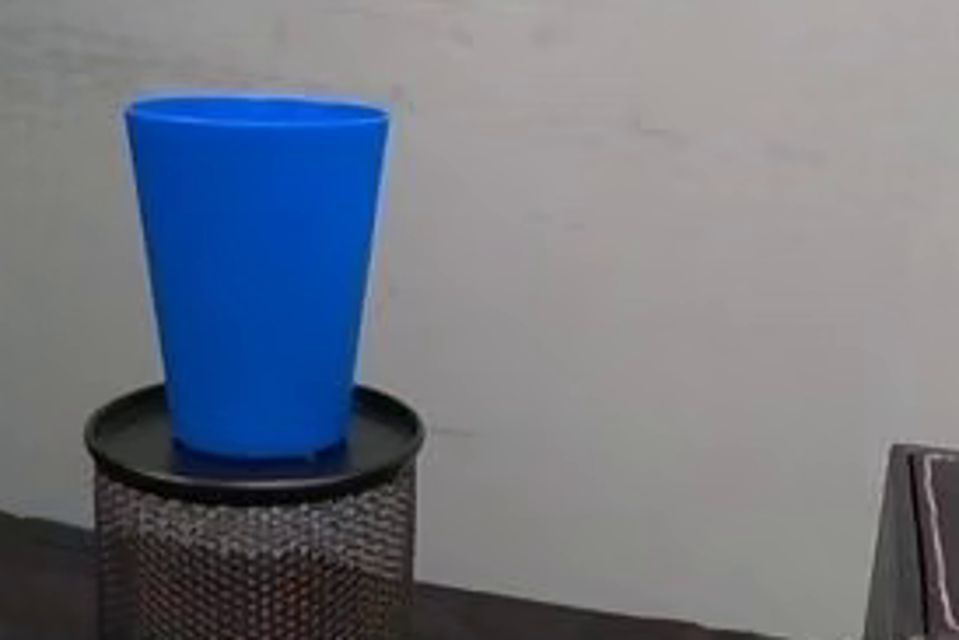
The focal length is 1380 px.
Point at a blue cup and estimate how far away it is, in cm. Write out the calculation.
Pixel: (260, 190)
Opposite edges: (152, 276), (365, 276)
Span in the image = 365 - 152 = 213 px
Real span ~ 4.9 cm
Distance = focal length * real span / span in the image = 1380 * 4.9 / 213 = 31.7 cm
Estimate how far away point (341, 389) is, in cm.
33.6
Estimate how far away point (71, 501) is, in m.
0.860
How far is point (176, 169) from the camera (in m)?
0.304
